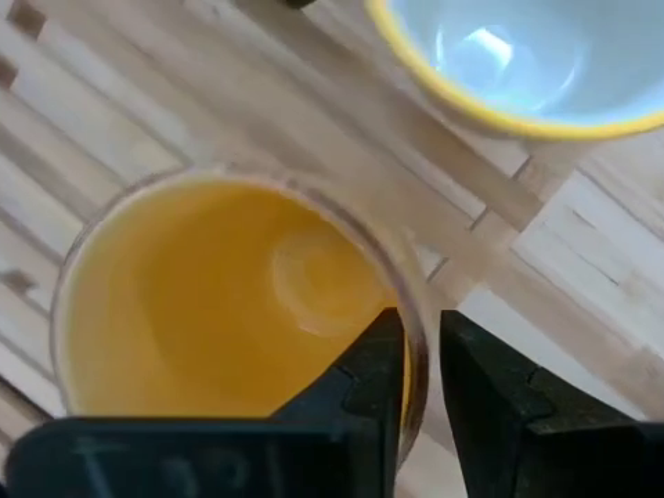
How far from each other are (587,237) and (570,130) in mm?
296

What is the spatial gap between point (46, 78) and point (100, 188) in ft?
0.177

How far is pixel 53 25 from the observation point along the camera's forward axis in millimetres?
210

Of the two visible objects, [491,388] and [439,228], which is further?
[439,228]

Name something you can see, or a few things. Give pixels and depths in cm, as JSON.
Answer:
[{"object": "orange mug", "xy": [210, 318], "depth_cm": 15.3}]

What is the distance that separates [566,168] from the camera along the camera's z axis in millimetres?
177

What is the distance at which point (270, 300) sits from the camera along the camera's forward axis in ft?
0.570

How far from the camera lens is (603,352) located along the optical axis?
0.334 m

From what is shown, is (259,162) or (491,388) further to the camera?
(259,162)

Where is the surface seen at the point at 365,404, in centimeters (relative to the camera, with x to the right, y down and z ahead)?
(0.5, 2.2, 6.2)

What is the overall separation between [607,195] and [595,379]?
147mm

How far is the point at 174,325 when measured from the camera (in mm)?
143

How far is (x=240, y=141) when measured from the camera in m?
0.202

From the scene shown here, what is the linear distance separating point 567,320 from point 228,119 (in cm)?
29.1

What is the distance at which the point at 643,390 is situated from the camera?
13.05 inches

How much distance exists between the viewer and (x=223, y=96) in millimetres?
199

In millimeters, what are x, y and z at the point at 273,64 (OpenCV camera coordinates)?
(-24, -78, 192)

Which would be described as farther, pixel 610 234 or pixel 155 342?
pixel 610 234
